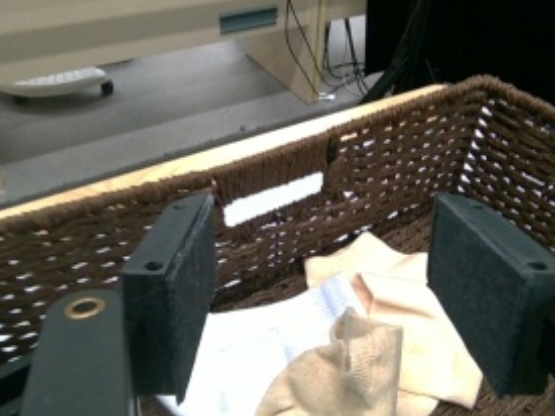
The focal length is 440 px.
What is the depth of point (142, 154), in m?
1.539
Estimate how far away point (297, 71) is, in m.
1.786
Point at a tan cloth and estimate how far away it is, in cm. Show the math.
Position in the image: (327, 402)
Edge pixels: (279, 376), (396, 376)
Size in pixels = 396 - 279 = 117 px
True size ≈ 6.0 cm
Distance = focal length · true size / size in pixels = 440 · 6.0 / 117 = 22.6 cm
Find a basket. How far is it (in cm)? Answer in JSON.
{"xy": [477, 142], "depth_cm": 35.7}
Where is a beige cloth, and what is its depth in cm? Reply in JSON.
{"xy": [440, 374], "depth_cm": 26.2}
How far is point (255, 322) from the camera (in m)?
0.290
